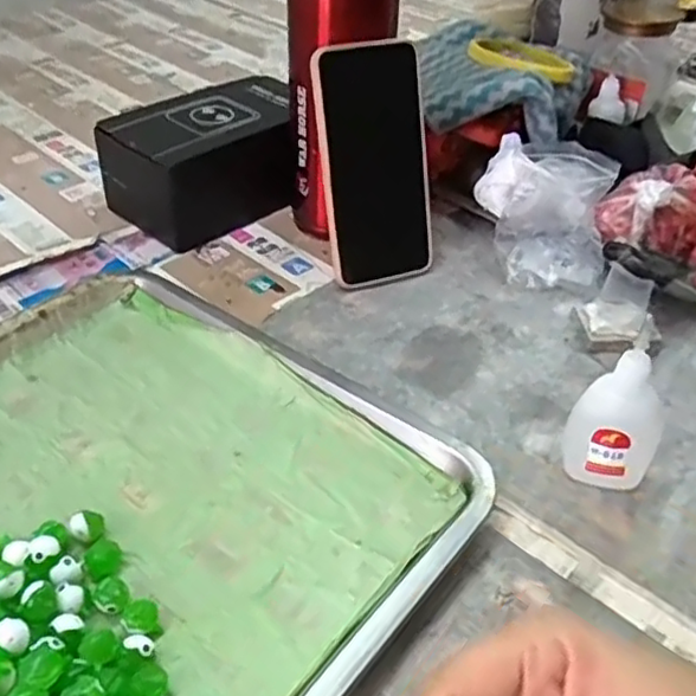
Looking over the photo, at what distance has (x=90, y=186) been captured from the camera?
634 mm

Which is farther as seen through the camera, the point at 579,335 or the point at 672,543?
the point at 579,335

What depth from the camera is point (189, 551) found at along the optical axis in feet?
1.170

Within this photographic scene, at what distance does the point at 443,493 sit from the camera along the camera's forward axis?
1.248ft

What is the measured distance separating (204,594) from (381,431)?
0.128 metres

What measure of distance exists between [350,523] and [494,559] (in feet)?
0.238

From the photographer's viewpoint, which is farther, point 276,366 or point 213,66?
point 213,66

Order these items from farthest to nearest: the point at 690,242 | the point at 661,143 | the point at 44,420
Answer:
the point at 661,143 → the point at 690,242 → the point at 44,420

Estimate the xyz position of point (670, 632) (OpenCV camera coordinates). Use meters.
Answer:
(0.145, 0.128, 0.328)

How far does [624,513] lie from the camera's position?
15.01 inches

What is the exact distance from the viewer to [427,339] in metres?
0.489

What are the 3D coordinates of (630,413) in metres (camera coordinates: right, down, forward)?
(0.142, 0.033, 0.366)

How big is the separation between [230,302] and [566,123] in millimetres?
348

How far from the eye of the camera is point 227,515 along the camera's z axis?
1.226 ft

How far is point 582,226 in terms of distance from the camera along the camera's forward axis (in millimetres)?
544

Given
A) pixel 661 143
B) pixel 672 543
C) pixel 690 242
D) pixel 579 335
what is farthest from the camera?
pixel 661 143

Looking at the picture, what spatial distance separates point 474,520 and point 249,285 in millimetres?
259

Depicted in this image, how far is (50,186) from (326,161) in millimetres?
278

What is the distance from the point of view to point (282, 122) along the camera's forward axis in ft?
1.862

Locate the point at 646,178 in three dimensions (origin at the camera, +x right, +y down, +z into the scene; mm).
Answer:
(226, -128, 550)

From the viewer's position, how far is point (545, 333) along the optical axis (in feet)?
1.618

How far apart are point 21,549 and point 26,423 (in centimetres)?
10.3

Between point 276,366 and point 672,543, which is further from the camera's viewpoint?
point 276,366
